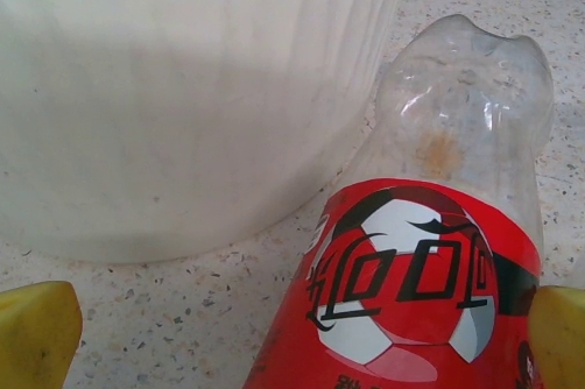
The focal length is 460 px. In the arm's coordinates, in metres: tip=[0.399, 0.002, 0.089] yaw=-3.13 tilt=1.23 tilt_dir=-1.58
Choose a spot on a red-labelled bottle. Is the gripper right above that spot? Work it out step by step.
Red-labelled bottle: pixel (401, 322)
Spot straight below the gripper: (297, 340)
Error right in the image ≈ 0.022 m
Error up in the image ≈ 0.002 m
Image right, in the arm's axes = (cos(yaw), sin(yaw)) = (cos(-3.13), sin(-3.13)) = (-1.000, -0.012)
Image up, in the arm's axes = (-sin(yaw), cos(yaw)) = (0.012, -1.000)
Move = error right · image right + error up · image up = 0.022 · (-1.000, -0.012) + 0.002 · (0.012, -1.000) = (-0.022, -0.002) m
Goal = tip + move = (0.399, 0.002) + (-0.022, -0.002) = (0.377, 0.000) m
Distance to move = √((-0.022)² + (-0.002)²) = 0.022 m
Lined up (within 0.02 m)? 0.022 ≥ 0.02, so no
